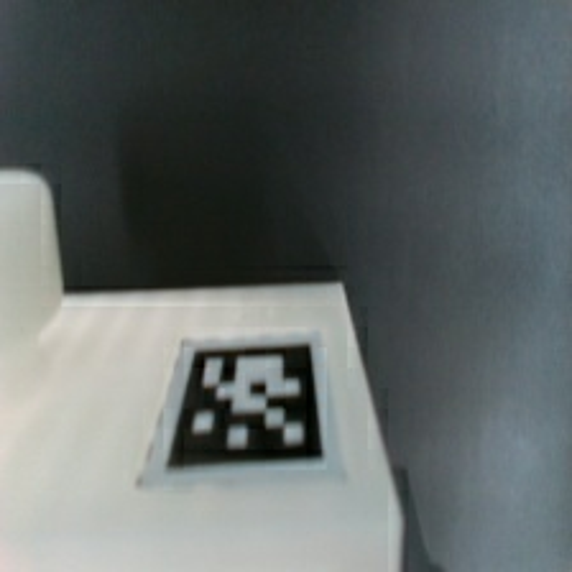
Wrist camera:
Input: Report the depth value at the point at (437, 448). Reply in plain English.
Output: From where the picture was taken, the point at (437, 448) is about 92 mm away.
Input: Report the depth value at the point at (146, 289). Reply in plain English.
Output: From where the picture was taken, the point at (146, 289) is about 84 mm away.
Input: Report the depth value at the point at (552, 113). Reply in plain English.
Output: From where the picture was taken, the point at (552, 113) is about 79 mm away.
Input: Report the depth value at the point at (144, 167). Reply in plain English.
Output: From where the picture was taken, the point at (144, 167) is about 79 mm away.
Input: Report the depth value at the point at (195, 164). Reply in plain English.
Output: From where the picture was taken, the point at (195, 164) is about 79 mm away.
